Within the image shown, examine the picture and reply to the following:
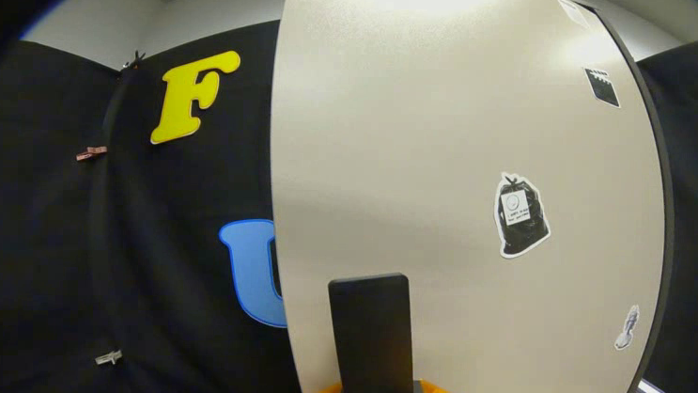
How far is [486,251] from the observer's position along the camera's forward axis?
0.551 ft

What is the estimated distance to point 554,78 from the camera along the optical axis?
193 millimetres

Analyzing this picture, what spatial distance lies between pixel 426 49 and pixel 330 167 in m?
0.12

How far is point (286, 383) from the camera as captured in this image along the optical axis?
0.63 m

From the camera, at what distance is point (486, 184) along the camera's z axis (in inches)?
6.84

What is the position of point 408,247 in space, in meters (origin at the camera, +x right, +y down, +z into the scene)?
(0.033, 0.032, 0.166)

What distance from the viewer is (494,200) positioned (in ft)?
0.57

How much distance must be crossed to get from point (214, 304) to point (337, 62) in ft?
2.34

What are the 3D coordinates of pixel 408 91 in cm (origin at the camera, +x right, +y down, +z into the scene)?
(3.4, -7.6, 18.0)

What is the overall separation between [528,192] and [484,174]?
3.5 cm

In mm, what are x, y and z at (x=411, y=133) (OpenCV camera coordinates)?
(36, -44, 176)

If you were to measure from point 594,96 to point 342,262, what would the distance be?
264 mm

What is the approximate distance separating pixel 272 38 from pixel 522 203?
2.857 ft

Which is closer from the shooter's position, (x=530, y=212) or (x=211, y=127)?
(x=530, y=212)

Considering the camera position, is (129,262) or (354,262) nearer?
(354,262)

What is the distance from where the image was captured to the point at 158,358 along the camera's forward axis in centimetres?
64.2

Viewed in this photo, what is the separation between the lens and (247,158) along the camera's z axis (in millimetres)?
728

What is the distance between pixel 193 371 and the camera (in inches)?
25.24

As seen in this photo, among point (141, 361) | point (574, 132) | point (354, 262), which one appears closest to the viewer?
point (354, 262)

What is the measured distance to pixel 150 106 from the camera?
768 mm

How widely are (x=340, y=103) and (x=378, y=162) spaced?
47mm

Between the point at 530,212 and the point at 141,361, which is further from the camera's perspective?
the point at 141,361

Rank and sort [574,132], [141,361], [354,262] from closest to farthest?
[354,262] < [574,132] < [141,361]
